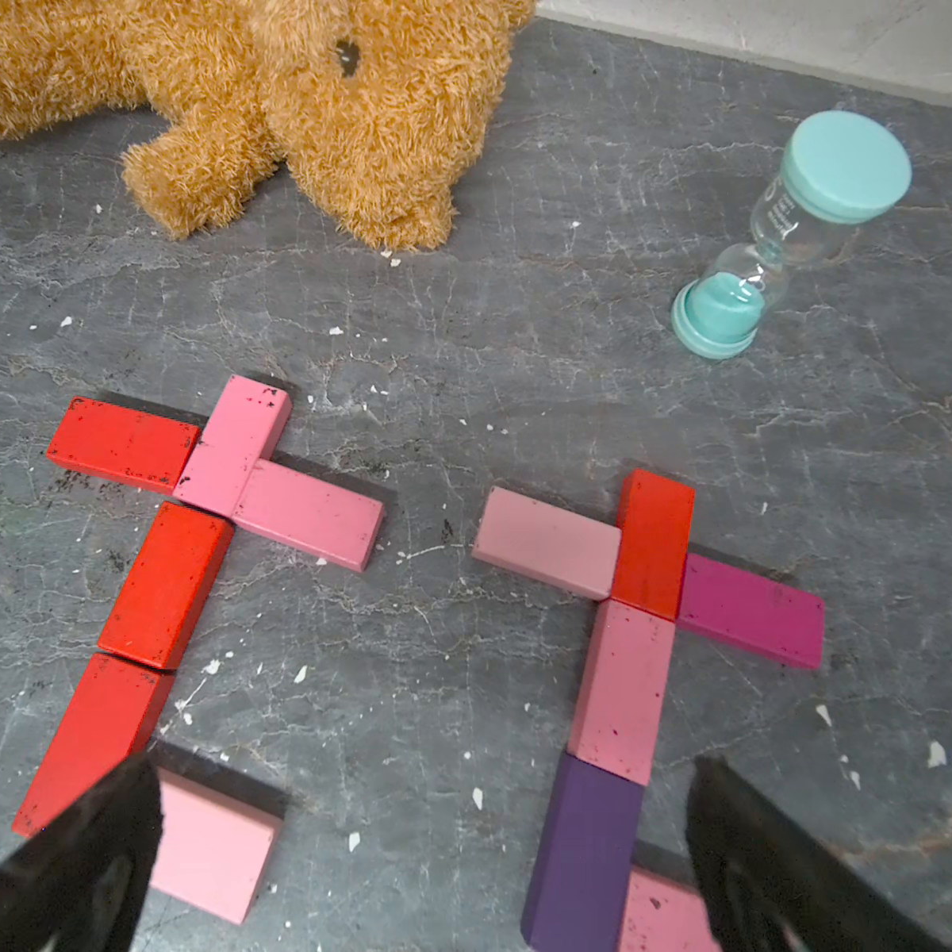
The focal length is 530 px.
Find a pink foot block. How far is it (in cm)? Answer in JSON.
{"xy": [557, 547], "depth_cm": 23.2}
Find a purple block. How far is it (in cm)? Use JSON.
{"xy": [578, 890], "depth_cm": 19.1}
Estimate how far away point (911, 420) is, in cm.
27.5
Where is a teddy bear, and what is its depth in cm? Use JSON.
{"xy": [356, 90], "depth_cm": 23.3}
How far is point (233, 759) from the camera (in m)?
0.214
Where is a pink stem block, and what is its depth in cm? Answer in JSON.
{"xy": [297, 510], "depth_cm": 23.2}
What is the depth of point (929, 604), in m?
0.245
